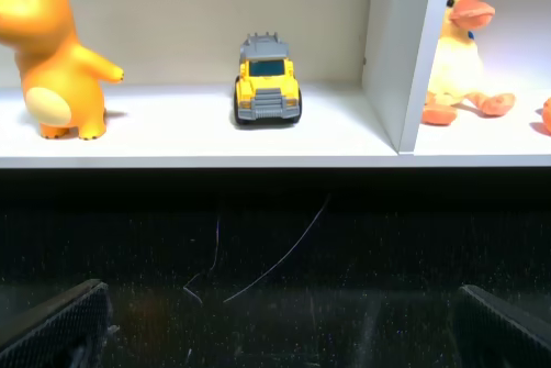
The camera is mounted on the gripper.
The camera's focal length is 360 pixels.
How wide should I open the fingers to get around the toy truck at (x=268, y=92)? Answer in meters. 0.054 m.
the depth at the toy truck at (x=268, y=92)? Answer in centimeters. 31.6 cm.
